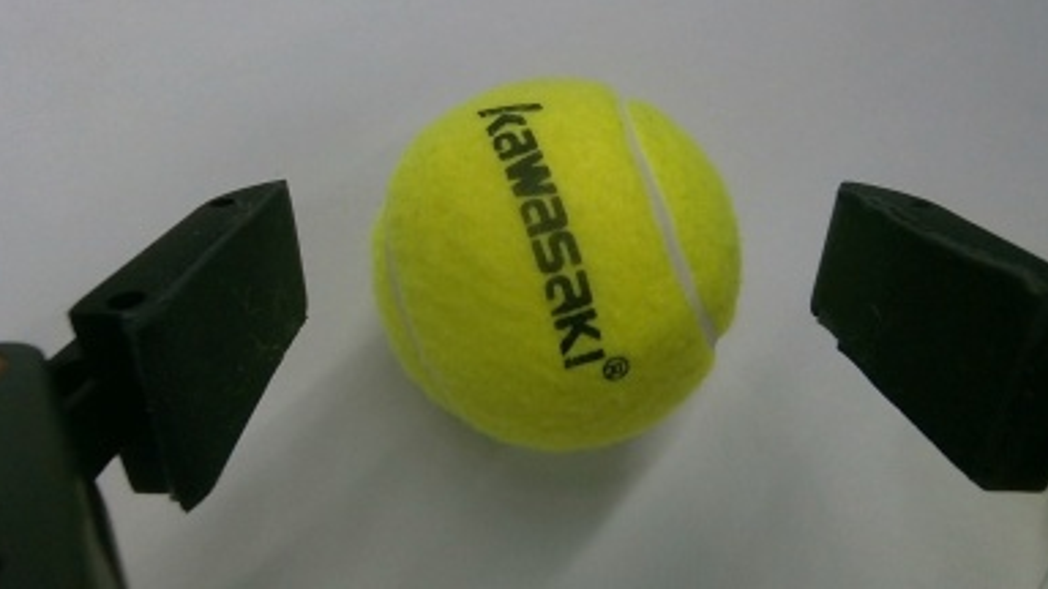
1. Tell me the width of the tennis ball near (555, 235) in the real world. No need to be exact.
6 cm
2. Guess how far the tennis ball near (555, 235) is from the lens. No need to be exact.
8 cm
